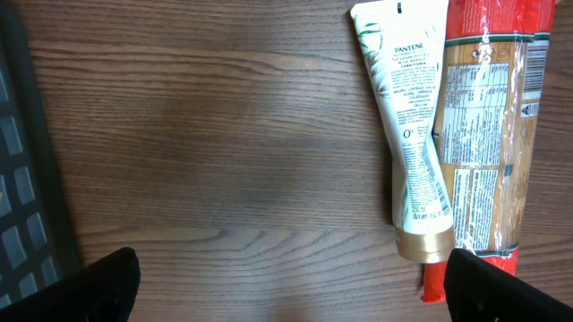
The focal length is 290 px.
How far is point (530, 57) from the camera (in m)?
0.221
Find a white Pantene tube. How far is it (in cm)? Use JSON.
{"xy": [400, 26], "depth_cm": 22.1}
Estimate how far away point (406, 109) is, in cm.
22.5
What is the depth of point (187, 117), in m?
0.253
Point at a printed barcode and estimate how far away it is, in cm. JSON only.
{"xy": [535, 58], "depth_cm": 22.2}
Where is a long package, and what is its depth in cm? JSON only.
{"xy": [498, 29], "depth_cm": 21.8}
